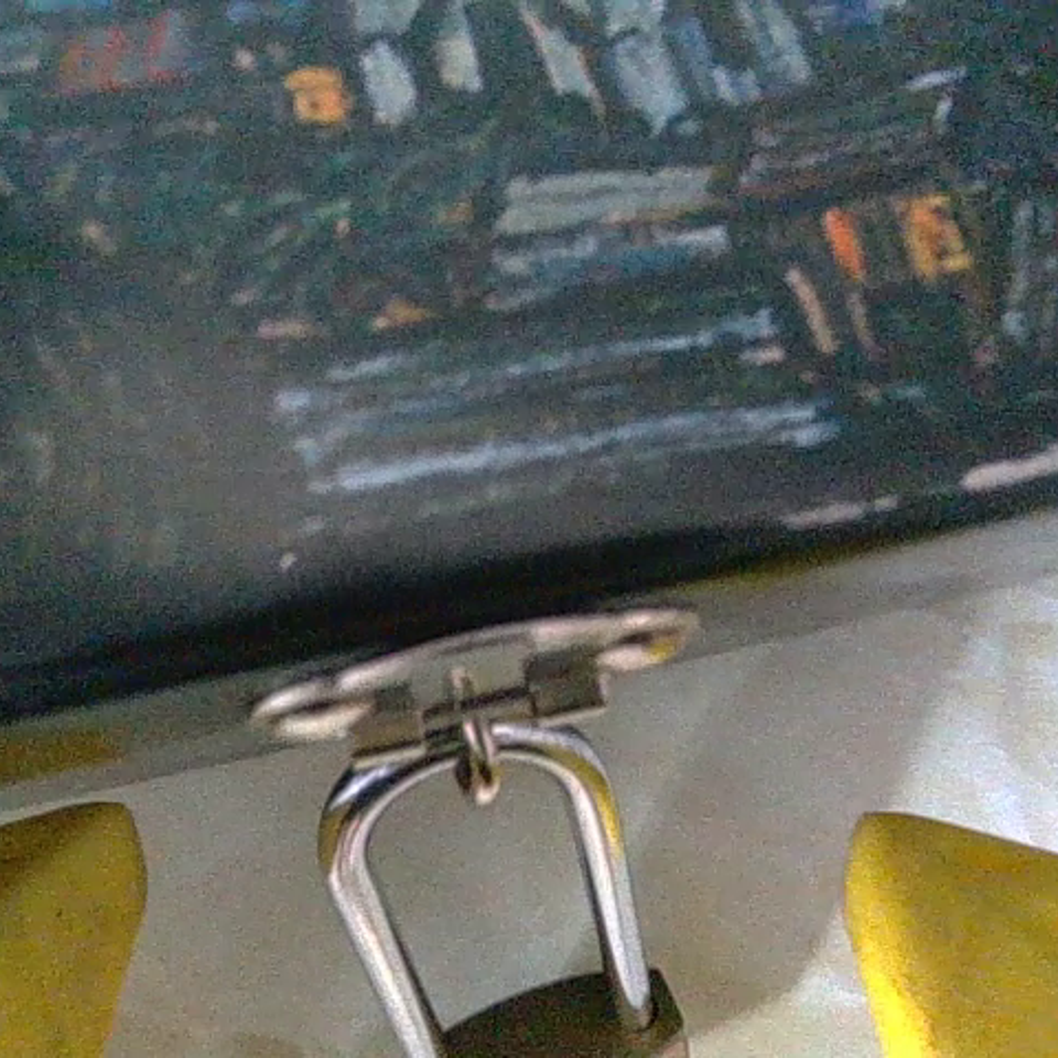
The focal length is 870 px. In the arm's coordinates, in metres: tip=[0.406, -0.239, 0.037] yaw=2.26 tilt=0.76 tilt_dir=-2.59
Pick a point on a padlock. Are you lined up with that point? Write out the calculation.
Padlock: pixel (616, 1012)
Spot straight below the gripper: (469, 842)
Gap right in the picture ≈ 0.014 m
Gap up in the picture ≈ -0.016 m
Picture right, in the arm's axes = (cos(yaw), sin(yaw)) = (cos(2.26), sin(2.26)) = (-0.636, 0.772)
Picture up, in the arm's axes = (-sin(yaw), cos(yaw)) = (-0.772, -0.636)
Move = gap right * picture right + gap up * picture up = 0.014 * (-0.636, 0.772) + (-0.016) * (-0.772, -0.636) = (0.003, 0.021) m
Goal = tip + move = (0.406, -0.239) + (0.003, 0.021) = (0.409, -0.218) m
Distance to move = sqrt(0.003^2 + 0.021^2) = 0.021 m
Lined up (within 0.02 m)? 0.021 >= 0.02, so no
